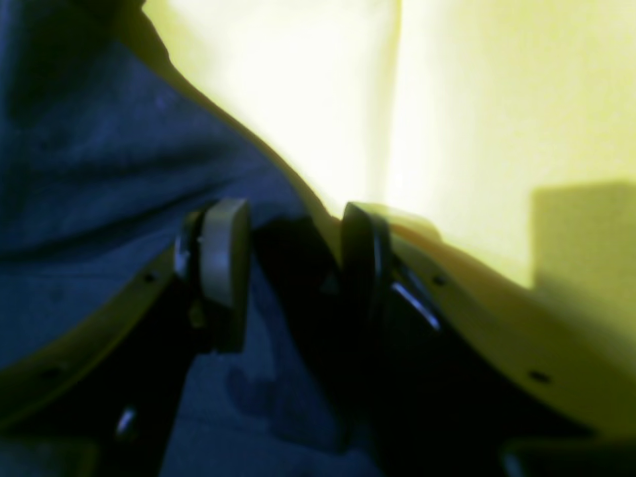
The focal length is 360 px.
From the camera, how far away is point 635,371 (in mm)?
97

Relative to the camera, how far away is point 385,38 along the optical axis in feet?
0.39

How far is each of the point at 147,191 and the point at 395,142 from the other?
9.3cm

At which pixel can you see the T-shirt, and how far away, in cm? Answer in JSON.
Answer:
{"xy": [32, 199], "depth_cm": 14.8}

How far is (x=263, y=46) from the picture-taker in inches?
5.16

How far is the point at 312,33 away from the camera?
125 millimetres

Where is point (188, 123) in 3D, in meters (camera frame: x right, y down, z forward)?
(-0.047, -0.042, 0.128)

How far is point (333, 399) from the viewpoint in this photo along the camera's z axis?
4.40 inches

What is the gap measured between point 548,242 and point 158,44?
0.495 feet

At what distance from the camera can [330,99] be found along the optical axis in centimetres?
12.4

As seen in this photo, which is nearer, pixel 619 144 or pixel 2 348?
pixel 619 144

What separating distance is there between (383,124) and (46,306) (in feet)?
0.53

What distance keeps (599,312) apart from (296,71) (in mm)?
116

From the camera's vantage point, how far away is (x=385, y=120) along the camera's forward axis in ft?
0.39

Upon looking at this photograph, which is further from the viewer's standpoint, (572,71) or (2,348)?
(2,348)

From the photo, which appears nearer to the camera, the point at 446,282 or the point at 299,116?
the point at 446,282

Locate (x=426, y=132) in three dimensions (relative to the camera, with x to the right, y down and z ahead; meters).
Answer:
(0.033, -0.033, 0.115)

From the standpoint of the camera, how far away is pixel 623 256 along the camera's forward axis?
102 millimetres
